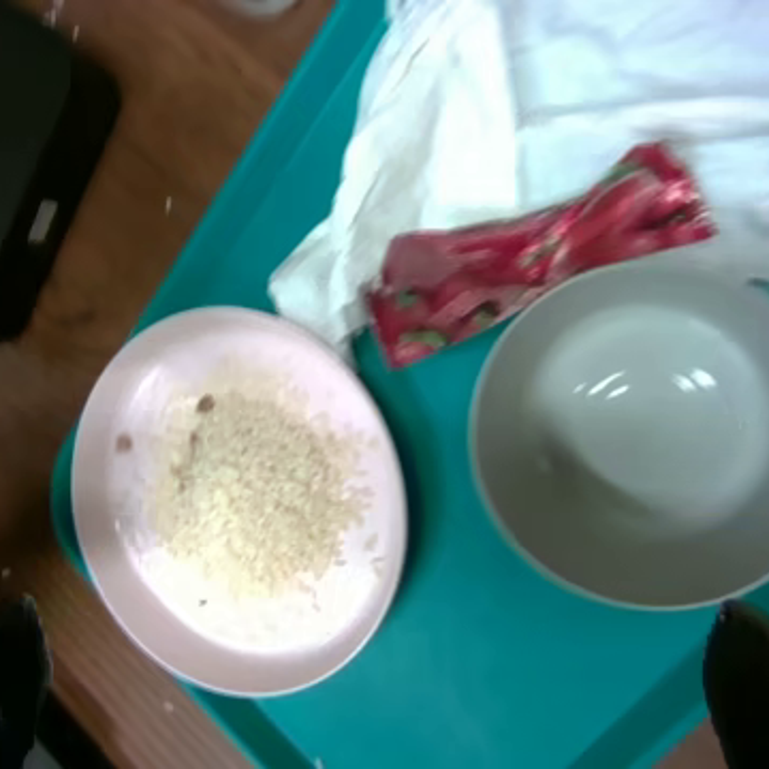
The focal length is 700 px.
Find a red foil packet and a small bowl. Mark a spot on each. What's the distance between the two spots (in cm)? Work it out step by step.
Red foil packet: at (466, 276), depth: about 25.8 cm
Small bowl: at (661, 430), depth: about 27.3 cm
Difference in the image plane: about 9.8 cm
Depth difference = 27.3 - 25.8 = 1.5 cm
Straight-line distance = sqrt(difference in the image plane^2 + depth difference^2) = sqrt(9.8^2 + 1.5^2) = 9.9 cm
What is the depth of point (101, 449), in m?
0.367
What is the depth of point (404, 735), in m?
0.323
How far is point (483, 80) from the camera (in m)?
0.277
